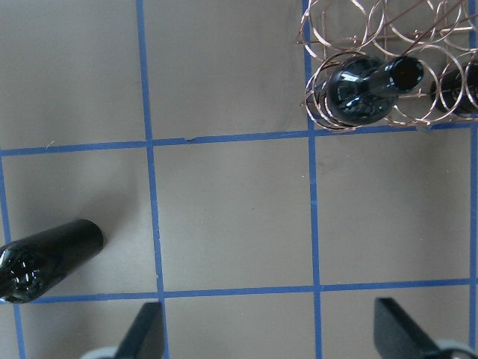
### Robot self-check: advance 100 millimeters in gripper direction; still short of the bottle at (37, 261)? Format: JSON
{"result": true}

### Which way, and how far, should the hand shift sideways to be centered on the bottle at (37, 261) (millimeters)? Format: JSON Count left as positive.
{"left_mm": 242}

